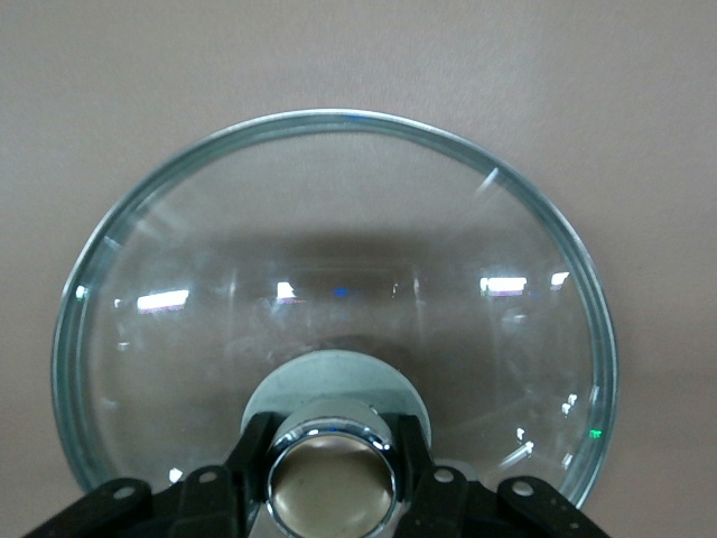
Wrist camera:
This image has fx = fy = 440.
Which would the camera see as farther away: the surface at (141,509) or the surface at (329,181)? the surface at (329,181)
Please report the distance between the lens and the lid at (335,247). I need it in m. 0.181 metres
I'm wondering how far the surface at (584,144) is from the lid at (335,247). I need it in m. 0.110 metres
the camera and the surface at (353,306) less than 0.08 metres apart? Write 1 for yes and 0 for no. 0
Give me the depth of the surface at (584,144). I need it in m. 0.175 metres
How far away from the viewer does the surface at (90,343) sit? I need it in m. 0.184 metres
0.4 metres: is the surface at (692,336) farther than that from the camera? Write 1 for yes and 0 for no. 0
